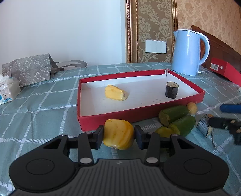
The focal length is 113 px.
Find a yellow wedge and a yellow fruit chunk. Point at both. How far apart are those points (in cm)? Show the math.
Yellow wedge: pixel (115, 95), depth ≈ 26.1 cm
Yellow fruit chunk: pixel (118, 134), depth ≈ 13.0 cm
Gap in the image plane ≈ 5.4 cm
Depth gap = 26.1 - 13.0 = 13.1 cm
Straight-line distance = sqrt(gap in the image plane^2 + depth gap^2) = sqrt(5.4^2 + 13.1^2) = 14.2 cm
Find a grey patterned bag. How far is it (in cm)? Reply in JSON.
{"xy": [30, 69], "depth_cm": 37.1}
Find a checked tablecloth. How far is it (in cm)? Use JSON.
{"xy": [38, 108], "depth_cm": 24.5}
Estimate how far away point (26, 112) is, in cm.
22.7
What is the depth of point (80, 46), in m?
0.658
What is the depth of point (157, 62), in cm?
62.8
